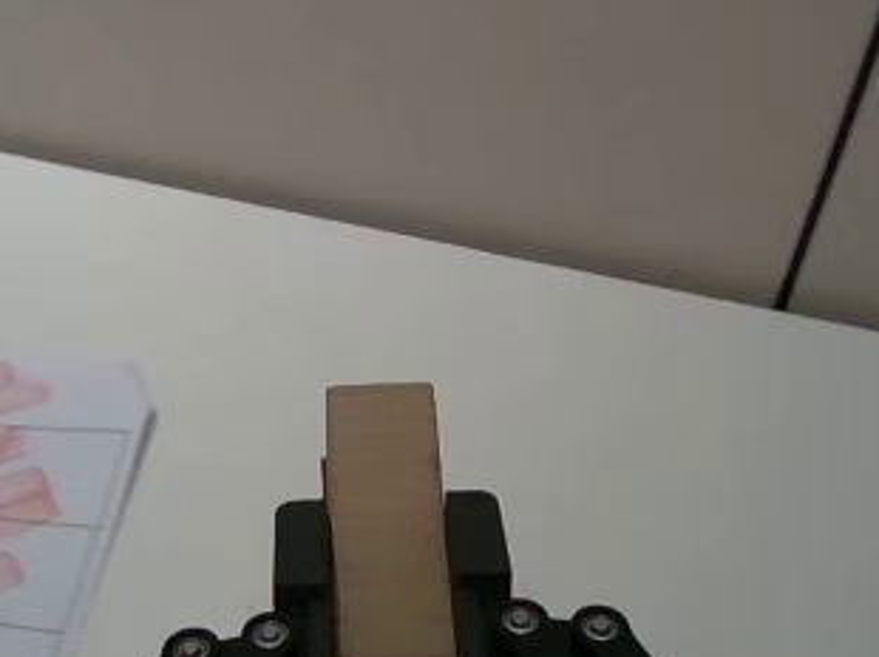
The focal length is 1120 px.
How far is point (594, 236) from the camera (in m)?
0.43
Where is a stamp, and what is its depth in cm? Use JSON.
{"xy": [381, 488], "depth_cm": 16.8}
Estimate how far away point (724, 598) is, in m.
0.32
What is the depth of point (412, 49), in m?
0.41
